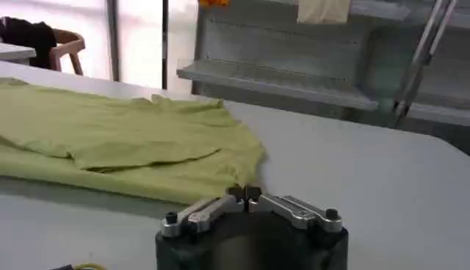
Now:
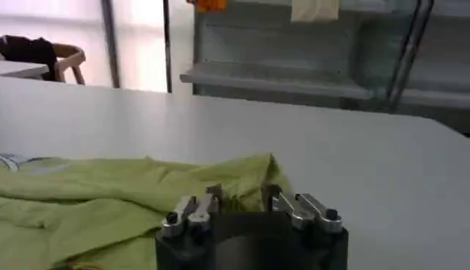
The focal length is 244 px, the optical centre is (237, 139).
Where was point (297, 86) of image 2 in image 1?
[299, 91]
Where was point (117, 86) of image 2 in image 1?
[117, 78]
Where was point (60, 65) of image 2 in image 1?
[57, 51]
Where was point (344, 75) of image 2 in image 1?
[349, 84]
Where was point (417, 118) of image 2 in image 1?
[424, 137]
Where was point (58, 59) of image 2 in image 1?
[57, 45]
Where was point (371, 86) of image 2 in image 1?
[377, 97]
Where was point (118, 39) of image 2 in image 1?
[120, 29]
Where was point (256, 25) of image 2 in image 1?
[262, 24]
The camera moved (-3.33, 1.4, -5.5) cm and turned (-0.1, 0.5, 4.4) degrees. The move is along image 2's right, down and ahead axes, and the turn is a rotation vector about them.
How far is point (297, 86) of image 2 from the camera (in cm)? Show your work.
Same point in image 1: (299, 91)
Lens distortion: small
Without the rotation = (299, 91) rotated by (0.1, -0.5, -4.4) degrees = (293, 86)
Shift in x = 293 - 297 = -4 px, too small to triangulate
Depth ≈ 111.1 cm
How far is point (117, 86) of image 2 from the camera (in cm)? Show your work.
Same point in image 1: (117, 78)
Lens distortion: small
Without the rotation = (117, 78) rotated by (0.1, -0.5, -4.4) degrees = (110, 87)
Shift in x = 110 - 117 = -7 px, too small to triangulate
Depth ≈ 187.8 cm
